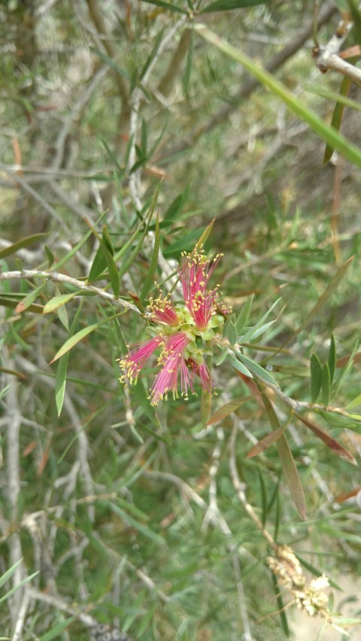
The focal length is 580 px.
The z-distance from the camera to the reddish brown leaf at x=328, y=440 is 24.0 cm.
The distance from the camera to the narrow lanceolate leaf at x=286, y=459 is 24.1 cm.
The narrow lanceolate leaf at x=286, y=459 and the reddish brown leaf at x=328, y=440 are 1.9 cm apart.
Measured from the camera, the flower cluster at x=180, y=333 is 23.0 cm away.
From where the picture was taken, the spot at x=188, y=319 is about 22.8 cm away.
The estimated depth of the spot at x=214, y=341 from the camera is 22.8 cm.
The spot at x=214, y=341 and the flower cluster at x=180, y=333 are 1.4 cm apart.
